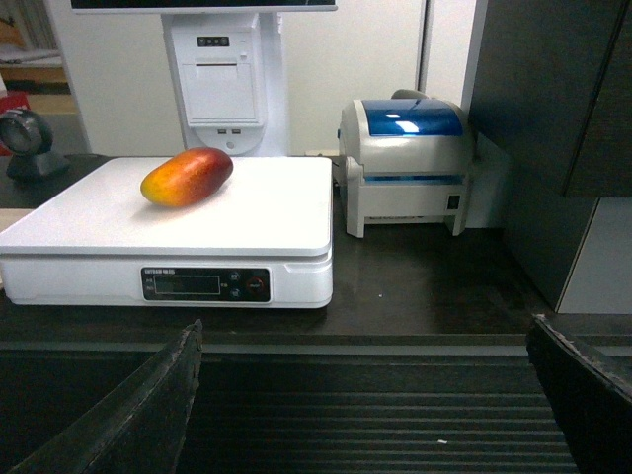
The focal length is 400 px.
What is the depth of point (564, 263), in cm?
41.9
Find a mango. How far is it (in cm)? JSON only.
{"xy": [187, 178], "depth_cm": 44.6}
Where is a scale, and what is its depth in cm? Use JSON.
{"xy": [197, 222], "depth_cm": 43.5}
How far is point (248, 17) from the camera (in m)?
0.57
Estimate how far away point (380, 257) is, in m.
0.55
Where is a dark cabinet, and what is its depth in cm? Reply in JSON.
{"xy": [554, 137], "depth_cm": 32.1}
